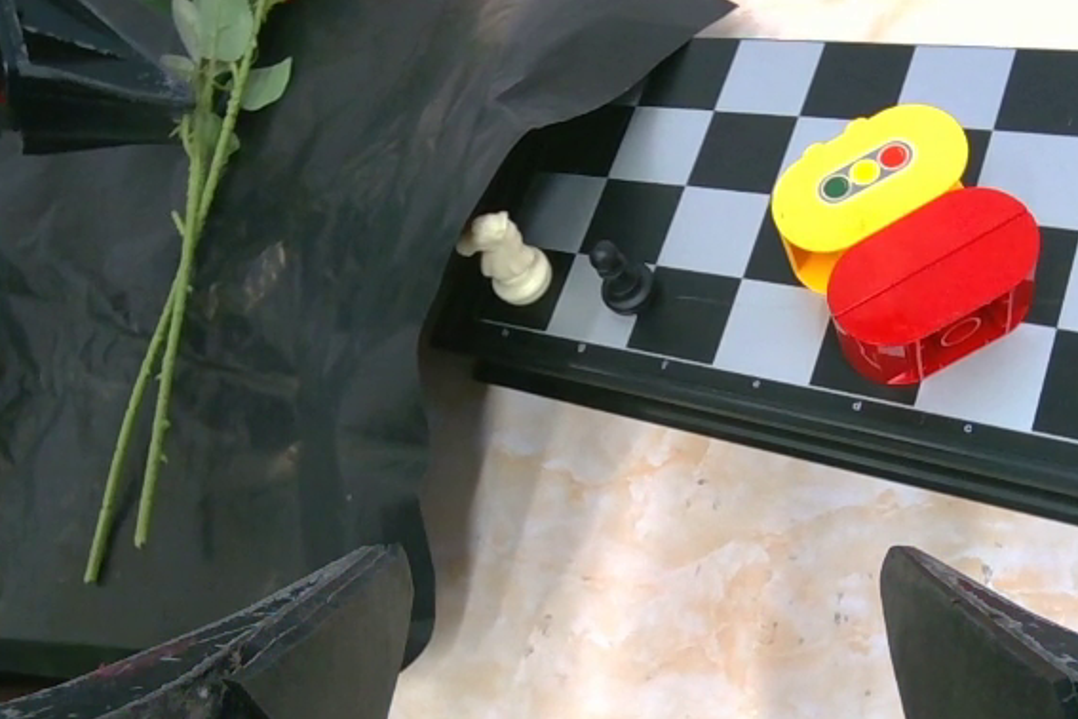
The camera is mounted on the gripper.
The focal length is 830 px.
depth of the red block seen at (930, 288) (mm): 243
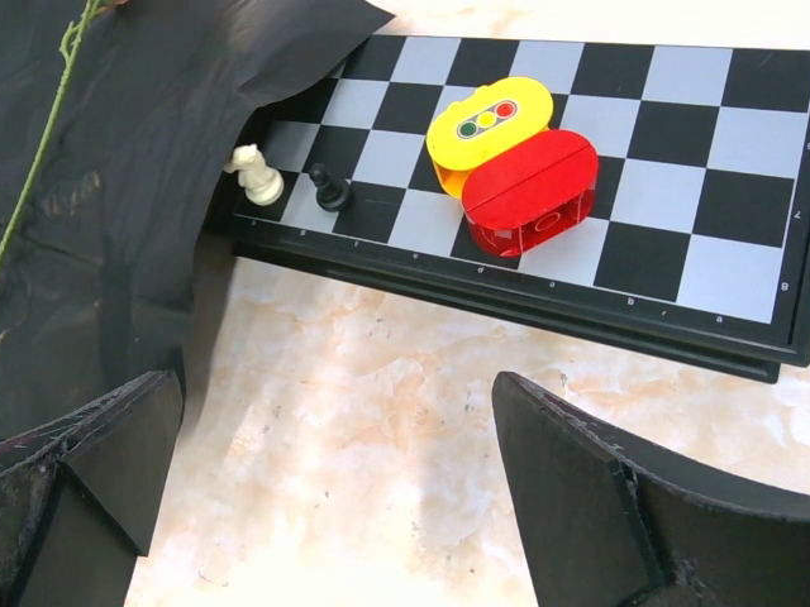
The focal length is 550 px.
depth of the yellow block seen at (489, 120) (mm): 269
